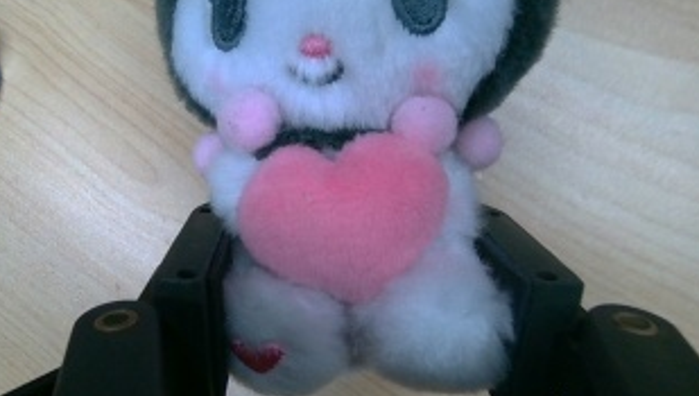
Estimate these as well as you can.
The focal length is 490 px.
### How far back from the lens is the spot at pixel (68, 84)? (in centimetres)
About 17.0 centimetres.

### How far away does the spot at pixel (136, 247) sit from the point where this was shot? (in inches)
The spot at pixel (136, 247) sits about 6.6 inches away.

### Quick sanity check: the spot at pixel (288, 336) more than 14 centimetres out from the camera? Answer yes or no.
no

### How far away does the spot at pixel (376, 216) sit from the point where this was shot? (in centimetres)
That's 7.5 centimetres.

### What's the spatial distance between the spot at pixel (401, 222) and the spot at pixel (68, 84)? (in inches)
Around 5.9 inches, point to point.

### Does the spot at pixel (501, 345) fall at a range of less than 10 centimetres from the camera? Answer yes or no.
yes

